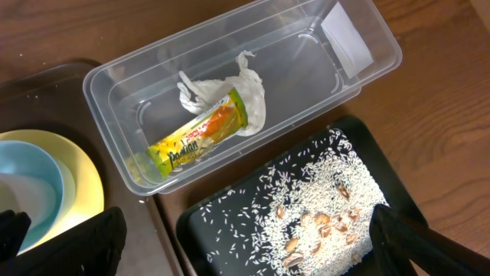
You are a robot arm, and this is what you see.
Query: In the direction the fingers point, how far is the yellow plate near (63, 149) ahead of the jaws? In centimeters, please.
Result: Roughly 19.0 cm
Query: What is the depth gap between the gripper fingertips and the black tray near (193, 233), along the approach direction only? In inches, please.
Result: Roughly 6.5 in
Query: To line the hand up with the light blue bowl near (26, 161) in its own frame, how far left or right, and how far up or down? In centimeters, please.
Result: Left: 23.6 cm and down: 6.4 cm
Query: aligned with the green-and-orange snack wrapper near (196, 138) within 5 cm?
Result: Nope
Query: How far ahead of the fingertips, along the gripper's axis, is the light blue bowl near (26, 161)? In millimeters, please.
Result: Roughly 158 mm
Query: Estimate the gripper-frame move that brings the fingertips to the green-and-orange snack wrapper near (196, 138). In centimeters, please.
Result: Left: 5.9 cm, down: 5.8 cm and forward: 20.6 cm
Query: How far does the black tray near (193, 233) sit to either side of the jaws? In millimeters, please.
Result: Left: 64 mm
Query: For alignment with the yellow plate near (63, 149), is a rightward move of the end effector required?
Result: Nope
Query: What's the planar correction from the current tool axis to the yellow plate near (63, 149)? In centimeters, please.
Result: Left: 21.7 cm and down: 6.6 cm
